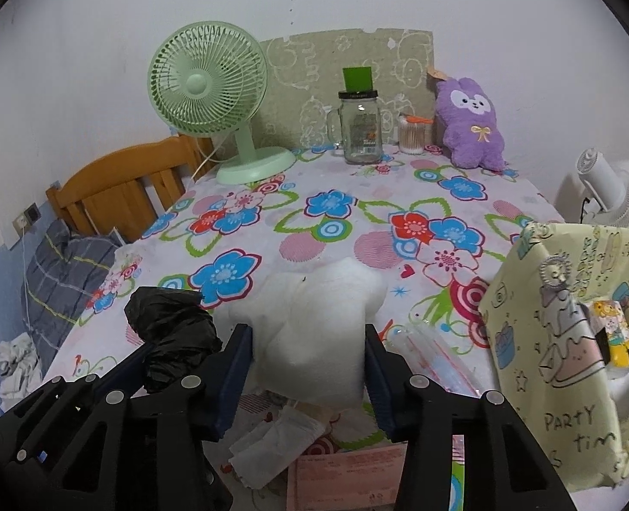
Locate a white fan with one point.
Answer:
(608, 189)

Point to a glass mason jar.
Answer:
[361,129]

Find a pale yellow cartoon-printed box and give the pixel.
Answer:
(565,357)

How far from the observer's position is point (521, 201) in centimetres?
32.2

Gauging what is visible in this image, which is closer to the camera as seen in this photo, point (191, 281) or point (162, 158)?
point (191, 281)

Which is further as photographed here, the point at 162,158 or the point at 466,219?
the point at 162,158

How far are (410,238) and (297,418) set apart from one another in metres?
0.22

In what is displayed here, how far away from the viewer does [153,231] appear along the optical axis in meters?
0.40

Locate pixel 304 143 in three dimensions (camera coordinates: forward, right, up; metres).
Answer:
(0.596, -0.021, 0.270)

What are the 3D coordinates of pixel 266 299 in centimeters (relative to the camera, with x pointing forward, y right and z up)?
(13.1, -2.4, -2.2)

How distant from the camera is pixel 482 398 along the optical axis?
64mm

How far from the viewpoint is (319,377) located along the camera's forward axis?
96mm

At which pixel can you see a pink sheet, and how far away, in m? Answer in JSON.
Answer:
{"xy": [346, 477], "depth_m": 0.112}

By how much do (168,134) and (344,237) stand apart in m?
0.61

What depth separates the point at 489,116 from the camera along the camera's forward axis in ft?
1.25

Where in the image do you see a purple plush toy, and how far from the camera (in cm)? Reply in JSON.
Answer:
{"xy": [472, 125], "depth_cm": 38.8}

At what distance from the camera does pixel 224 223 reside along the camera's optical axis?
369mm

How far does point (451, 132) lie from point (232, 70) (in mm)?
402

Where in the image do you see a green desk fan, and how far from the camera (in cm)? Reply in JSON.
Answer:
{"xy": [208, 86], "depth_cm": 32.3}

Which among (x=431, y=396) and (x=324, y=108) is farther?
(x=324, y=108)

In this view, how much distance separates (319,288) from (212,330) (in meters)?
0.07

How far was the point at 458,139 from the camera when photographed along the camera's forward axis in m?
0.41

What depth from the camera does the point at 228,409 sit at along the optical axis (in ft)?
0.24
